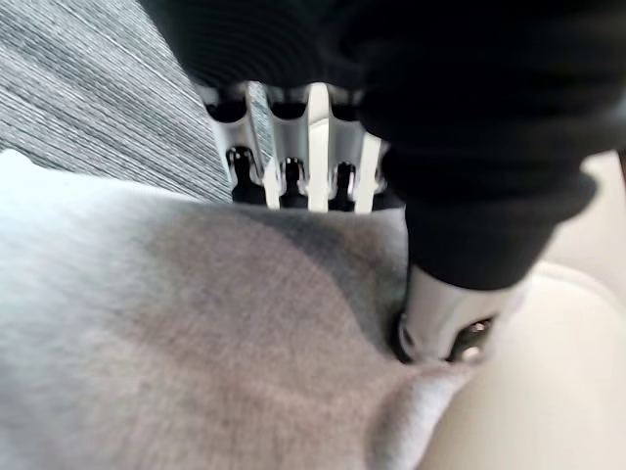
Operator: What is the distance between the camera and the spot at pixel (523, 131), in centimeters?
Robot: approx. 5 cm
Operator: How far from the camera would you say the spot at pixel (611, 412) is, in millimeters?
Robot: approx. 127 mm
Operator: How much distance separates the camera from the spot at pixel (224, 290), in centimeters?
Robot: approx. 9 cm
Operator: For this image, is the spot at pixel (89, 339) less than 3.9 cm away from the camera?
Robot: no
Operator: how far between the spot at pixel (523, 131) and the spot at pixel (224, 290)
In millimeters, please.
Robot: approx. 84 mm
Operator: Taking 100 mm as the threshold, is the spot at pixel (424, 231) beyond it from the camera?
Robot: no
